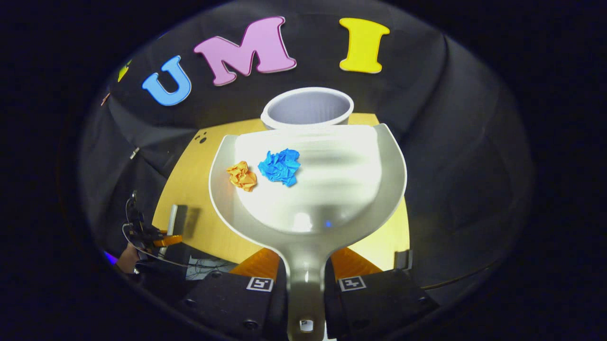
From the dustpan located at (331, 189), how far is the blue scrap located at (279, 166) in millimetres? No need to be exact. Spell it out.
Sixty-six millimetres
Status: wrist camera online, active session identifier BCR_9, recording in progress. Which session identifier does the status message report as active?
The active session identifier is BCR_9.
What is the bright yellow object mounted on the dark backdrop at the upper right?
It is a decorative letter I.
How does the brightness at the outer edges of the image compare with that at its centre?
The outer edges are very dark, whereas the centre is brightly lit.
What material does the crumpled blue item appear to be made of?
Crumpled paper
